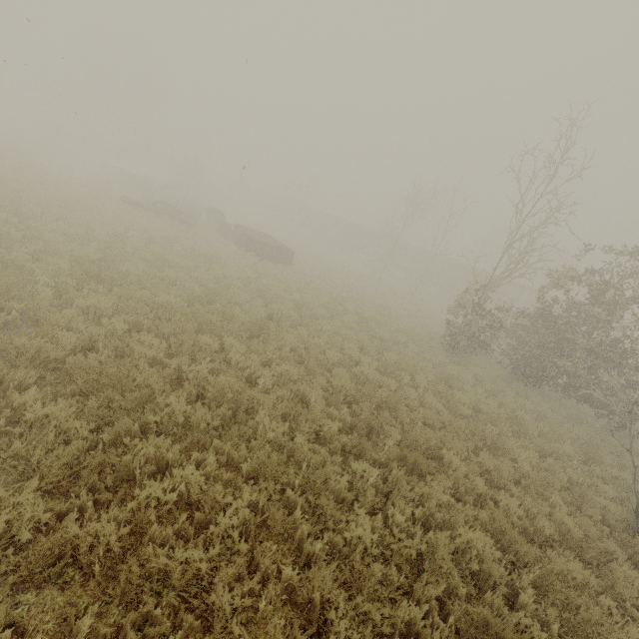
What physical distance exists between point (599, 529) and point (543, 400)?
8.39m

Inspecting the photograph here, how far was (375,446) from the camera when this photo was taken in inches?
271

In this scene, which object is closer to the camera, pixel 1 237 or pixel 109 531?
pixel 109 531

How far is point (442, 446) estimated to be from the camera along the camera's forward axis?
7.53 meters

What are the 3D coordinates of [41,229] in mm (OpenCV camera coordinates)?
(-8975, -2917, 10312)

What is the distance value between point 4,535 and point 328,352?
7.37 meters

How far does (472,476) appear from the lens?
21.7 feet

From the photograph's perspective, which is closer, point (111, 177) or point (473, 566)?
point (473, 566)

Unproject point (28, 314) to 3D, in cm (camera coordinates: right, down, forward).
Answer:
(-612, -12, 671)

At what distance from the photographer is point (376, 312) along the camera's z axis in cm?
1889

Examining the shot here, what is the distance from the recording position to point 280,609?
353 centimetres

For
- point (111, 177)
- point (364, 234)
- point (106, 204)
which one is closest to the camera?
point (106, 204)

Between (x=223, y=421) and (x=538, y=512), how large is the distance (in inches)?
262

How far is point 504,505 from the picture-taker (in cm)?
651

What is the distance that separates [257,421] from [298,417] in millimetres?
823

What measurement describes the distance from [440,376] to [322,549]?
341 inches

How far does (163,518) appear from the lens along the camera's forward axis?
3963 millimetres

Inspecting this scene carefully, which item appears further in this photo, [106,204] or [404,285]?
[404,285]

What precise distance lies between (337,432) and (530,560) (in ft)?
11.8

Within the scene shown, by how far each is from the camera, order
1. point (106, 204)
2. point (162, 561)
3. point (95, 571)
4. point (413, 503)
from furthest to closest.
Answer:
point (106, 204) > point (413, 503) > point (95, 571) > point (162, 561)

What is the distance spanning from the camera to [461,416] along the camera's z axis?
9.34m
